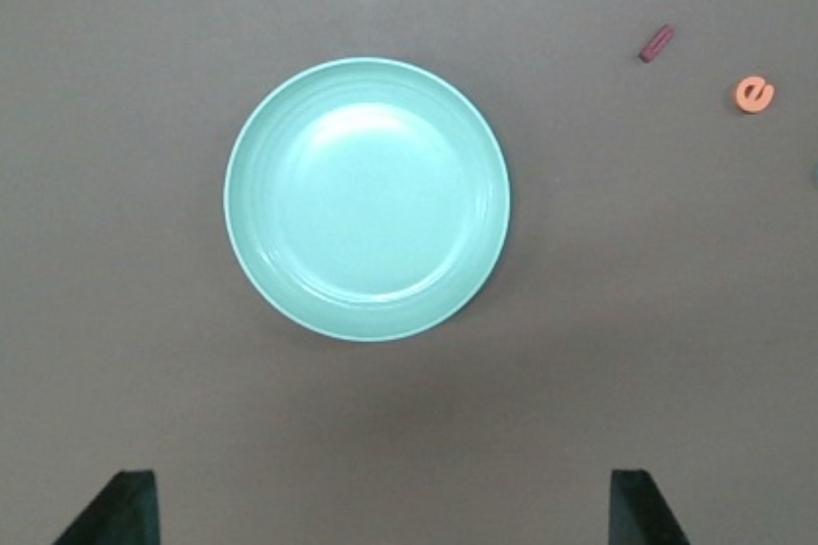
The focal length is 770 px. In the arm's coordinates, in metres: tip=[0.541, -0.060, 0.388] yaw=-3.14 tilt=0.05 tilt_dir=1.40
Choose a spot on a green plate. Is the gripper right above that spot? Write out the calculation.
Green plate: pixel (364, 198)
Where the gripper would land: (425, 212)
Gap right in the image ≈ -0.043 m
Gap up in the image ≈ 0.010 m
Image right, in the arm's axes = (cos(yaw), sin(yaw)) = (cos(-3.14), sin(-3.14)) = (-1.000, -0.002)
Image up, in the arm's axes = (-sin(yaw), cos(yaw)) = (0.002, -1.000)
Move = gap right · image right + gap up · image up = -0.043 · (-1.000, -0.002) + 0.010 · (0.002, -1.000) = (0.043, -0.010) m
New position = tip + move = (0.541, -0.060) + (0.043, -0.010) = (0.584, -0.070) m
Distance to move = √(0.043² + (-0.010)²) = 0.044 m
Lined up (within 0.02 m)? 0.044 ≥ 0.02, so no
